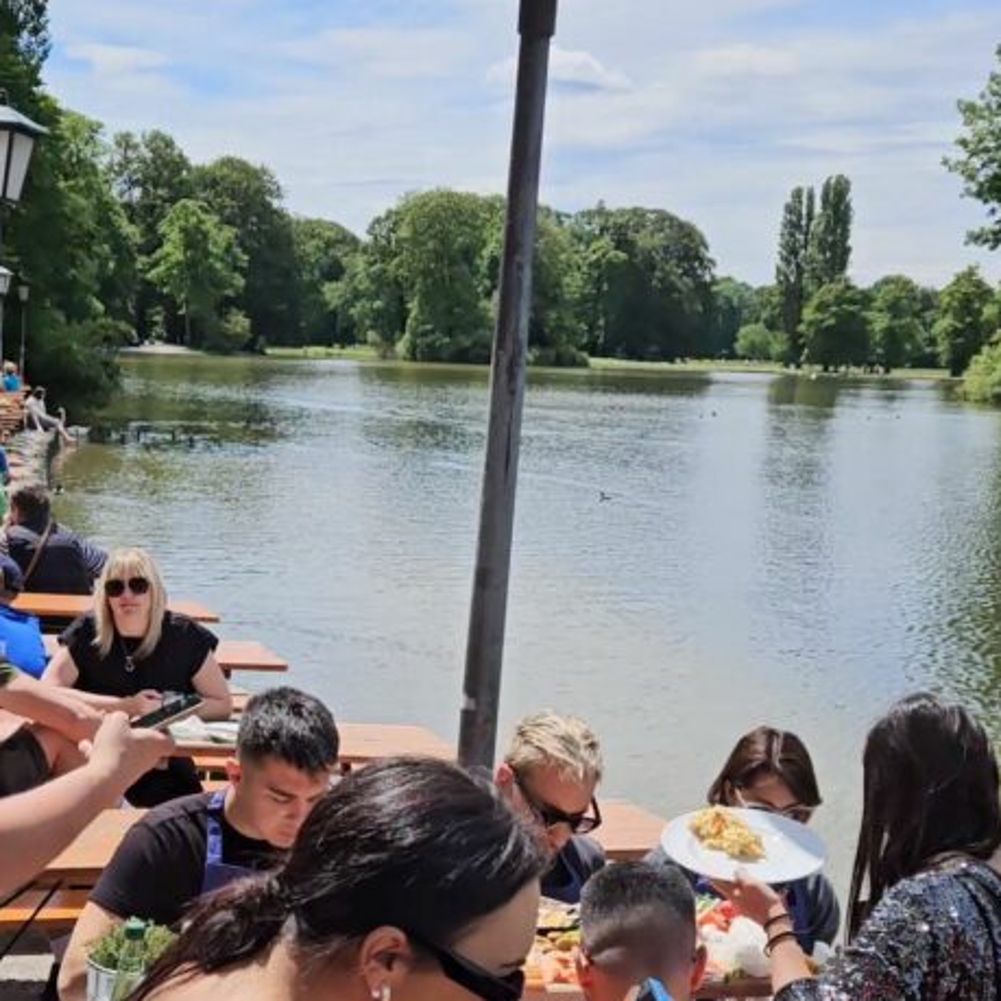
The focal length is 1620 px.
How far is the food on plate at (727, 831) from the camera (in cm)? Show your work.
Edges: (691, 816), (764, 859)
Actual size ≈ 22.8 cm
Apparent size = √((764 − 691)² + (859 − 816)²) = 85 px
Depth = focal length × actual size ÷ apparent size = 1620 × 22.8 ÷ 85 = 434.5 cm
